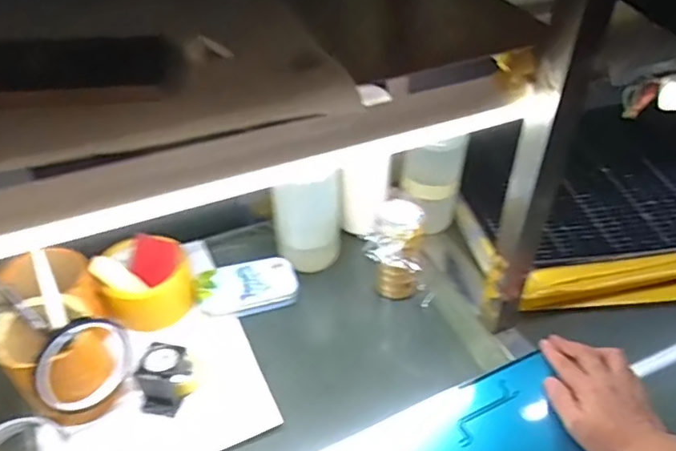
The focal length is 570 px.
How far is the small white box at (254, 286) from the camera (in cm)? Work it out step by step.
Endpoints: (198, 299), (298, 280)
True size ≈ 11.9 cm
Size in pixels = √((298 − 198)² + (299 − 280)²) = 102 px
Depth = focal length × true size ÷ size in pixels = 570 × 11.9 ÷ 102 = 66.5 cm
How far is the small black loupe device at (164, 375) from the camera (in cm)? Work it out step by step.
Endpoints: (164, 342), (164, 416)
True size ≈ 7.3 cm
Size in pixels = 416 − 342 = 74 px
Depth = focal length × true size ÷ size in pixels = 570 × 7.3 ÷ 74 = 56.2 cm
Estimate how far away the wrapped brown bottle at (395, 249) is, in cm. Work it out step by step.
Endpoints: (398, 197), (391, 300)
True size ≈ 11.5 cm
Size in pixels = √((398 − 391)² + (300 − 197)²) = 103 px
Depth = focal length × true size ÷ size in pixels = 570 × 11.5 ÷ 103 = 63.6 cm
